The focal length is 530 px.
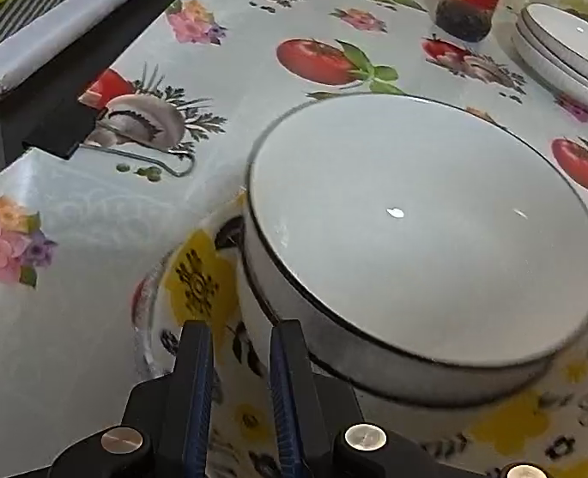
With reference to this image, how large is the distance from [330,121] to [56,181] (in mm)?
155

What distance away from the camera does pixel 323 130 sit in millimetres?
181

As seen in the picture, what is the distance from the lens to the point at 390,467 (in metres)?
0.07

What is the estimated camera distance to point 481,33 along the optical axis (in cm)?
52.8

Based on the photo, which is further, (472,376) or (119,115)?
(119,115)

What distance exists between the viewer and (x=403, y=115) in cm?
19.4

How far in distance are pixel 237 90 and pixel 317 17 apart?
16.9 centimetres

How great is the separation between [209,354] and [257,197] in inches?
2.16

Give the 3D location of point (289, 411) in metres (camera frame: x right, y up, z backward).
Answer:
(0.000, -0.030, -0.088)

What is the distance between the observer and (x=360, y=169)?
18.4 centimetres

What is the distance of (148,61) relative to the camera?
0.34 meters

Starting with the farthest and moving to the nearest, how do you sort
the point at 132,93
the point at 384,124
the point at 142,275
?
the point at 132,93 → the point at 142,275 → the point at 384,124

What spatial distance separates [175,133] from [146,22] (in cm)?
31.9

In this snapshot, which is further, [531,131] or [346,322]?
[531,131]

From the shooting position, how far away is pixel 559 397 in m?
0.19

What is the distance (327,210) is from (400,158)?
0.04 meters

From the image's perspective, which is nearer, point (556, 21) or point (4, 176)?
point (4, 176)

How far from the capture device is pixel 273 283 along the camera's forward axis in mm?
138

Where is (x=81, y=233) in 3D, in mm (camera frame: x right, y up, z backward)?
(-101, 2, -238)

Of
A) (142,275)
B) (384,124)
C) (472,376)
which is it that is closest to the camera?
(472,376)

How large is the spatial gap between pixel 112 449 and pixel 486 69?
50.9cm

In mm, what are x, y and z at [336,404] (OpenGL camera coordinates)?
(8, -30, -92)

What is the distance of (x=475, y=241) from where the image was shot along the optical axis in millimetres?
183
